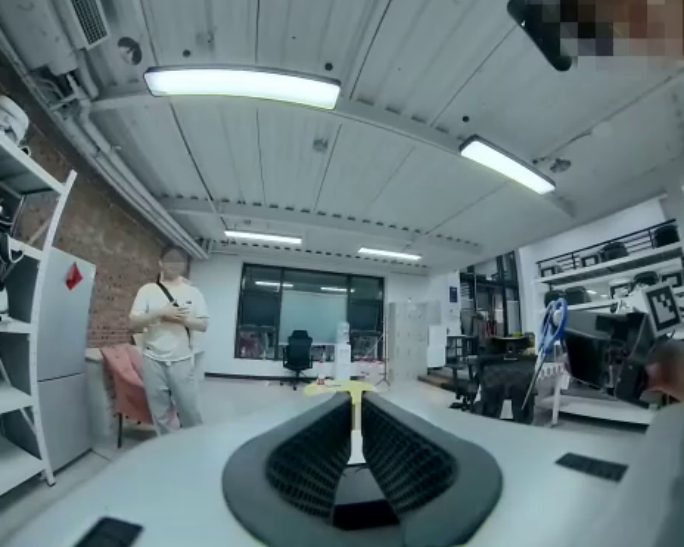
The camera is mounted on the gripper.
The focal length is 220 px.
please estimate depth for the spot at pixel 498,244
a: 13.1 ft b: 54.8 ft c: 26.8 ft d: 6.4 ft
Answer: a
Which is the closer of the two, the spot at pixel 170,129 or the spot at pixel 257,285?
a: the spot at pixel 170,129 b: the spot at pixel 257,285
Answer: a
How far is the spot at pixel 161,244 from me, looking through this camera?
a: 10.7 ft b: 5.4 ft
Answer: a
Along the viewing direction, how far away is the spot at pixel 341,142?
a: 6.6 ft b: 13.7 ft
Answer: a
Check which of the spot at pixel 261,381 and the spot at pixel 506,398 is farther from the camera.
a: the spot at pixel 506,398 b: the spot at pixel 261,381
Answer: b
